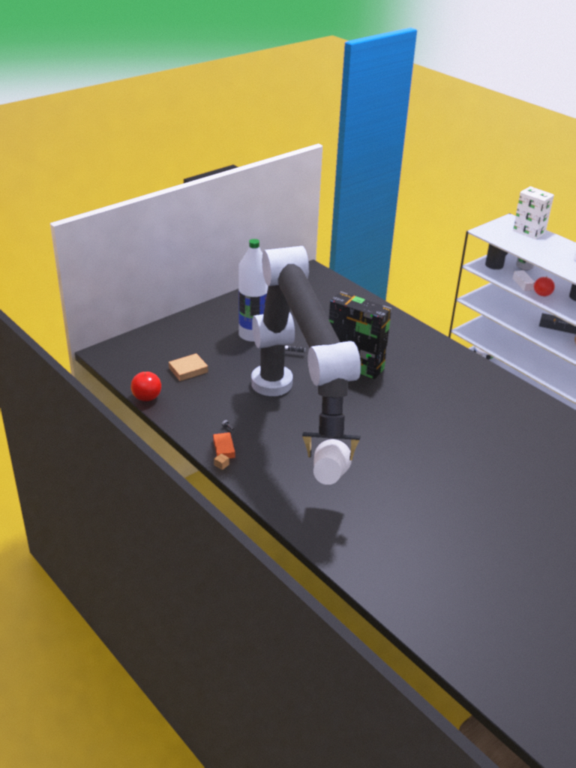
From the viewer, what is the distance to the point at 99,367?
249.6 centimetres

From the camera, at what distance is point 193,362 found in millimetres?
2493

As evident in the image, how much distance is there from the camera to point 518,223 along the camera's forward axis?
10.469 feet

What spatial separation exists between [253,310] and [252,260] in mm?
157

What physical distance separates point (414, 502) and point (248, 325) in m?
0.80

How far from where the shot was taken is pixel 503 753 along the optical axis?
1842 mm

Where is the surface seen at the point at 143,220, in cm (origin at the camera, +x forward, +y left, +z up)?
(249.3, 41.0, 46.4)

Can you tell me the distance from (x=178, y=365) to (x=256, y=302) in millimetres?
295

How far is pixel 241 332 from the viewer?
2635 millimetres

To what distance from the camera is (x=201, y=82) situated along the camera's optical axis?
22.137 feet

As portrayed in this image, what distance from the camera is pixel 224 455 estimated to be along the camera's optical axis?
2.17 meters

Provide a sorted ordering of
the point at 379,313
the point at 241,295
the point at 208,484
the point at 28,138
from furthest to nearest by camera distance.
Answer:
the point at 28,138, the point at 208,484, the point at 241,295, the point at 379,313

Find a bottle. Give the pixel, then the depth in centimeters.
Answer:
[250,289], 252.7 centimeters

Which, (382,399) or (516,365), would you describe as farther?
(516,365)

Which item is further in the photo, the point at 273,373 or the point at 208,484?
the point at 208,484

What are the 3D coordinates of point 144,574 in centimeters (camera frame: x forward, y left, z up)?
(208.6, 34.2, -45.4)

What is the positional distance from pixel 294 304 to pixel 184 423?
1.601 feet

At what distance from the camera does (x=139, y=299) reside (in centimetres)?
262.1
